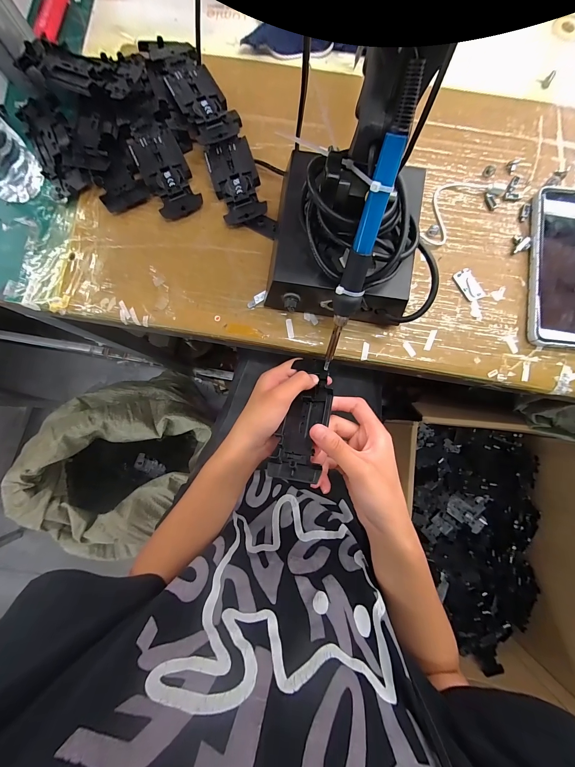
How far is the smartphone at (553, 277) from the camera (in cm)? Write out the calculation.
Edges: (550, 186), (550, 347)
Physical size across the line of sight ~ 16.5 cm
Size in the image = 347 - 186 = 161 px
Focal length ~ 290 px
Depth = focal length * physical size / size in the image = 290 * 16.5 / 161 = 29.7 cm
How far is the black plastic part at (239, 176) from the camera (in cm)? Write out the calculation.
Edges: (222, 141), (250, 223)
Physical size across the line of sight ~ 9.0 cm
Size in the image = sqrt((250 - 222)**2 + (223 - 141)**2) = 87 px
Depth = focal length * physical size / size in the image = 290 * 9.0 / 87 = 30.0 cm
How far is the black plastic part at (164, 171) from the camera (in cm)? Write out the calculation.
Edges: (142, 124), (184, 217)
Physical size across the line of sight ~ 10.8 cm
Size in the image = sqrt((184 - 142)**2 + (217 - 124)**2) = 102 px
Depth = focal length * physical size / size in the image = 290 * 10.8 / 102 = 30.7 cm
